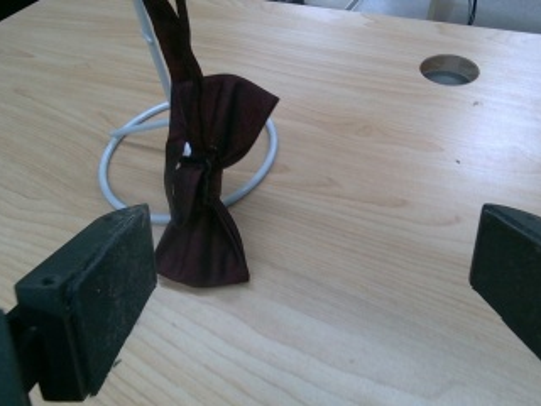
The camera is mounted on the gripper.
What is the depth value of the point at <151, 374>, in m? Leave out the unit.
0.187
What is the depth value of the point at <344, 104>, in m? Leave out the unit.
0.306
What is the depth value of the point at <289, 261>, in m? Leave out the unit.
0.218
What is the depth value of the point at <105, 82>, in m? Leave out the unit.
0.370
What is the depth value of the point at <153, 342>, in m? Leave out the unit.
0.197
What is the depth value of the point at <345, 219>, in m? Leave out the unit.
0.232
